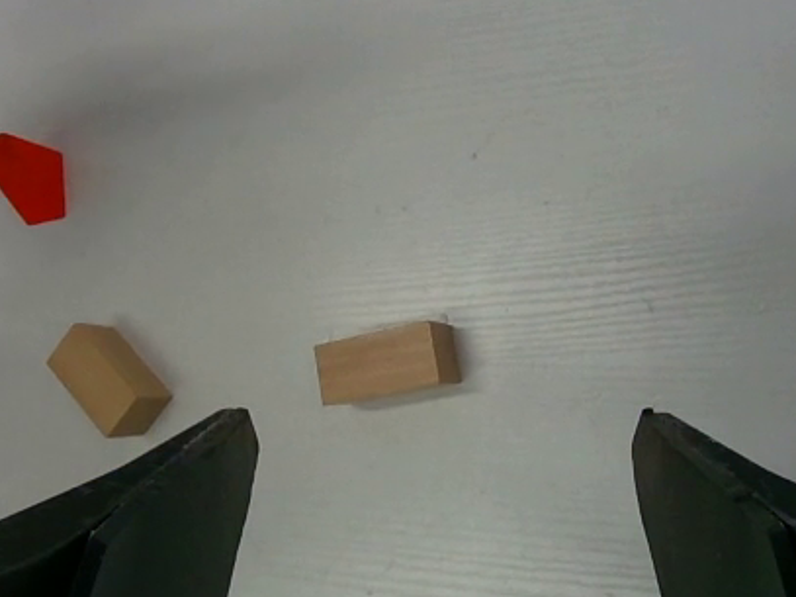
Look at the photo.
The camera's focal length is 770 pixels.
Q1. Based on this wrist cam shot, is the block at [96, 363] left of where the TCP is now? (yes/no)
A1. Yes

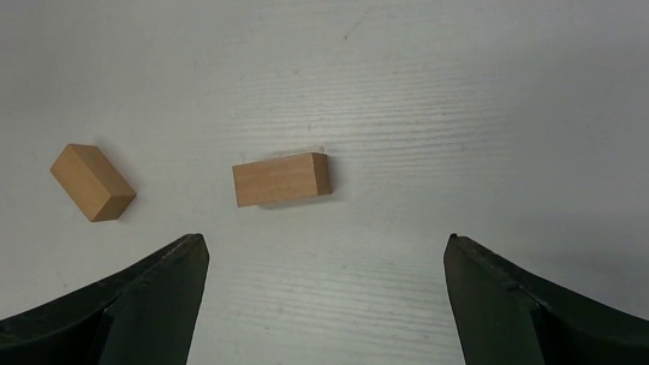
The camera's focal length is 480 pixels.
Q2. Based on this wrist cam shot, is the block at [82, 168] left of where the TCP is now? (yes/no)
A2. Yes

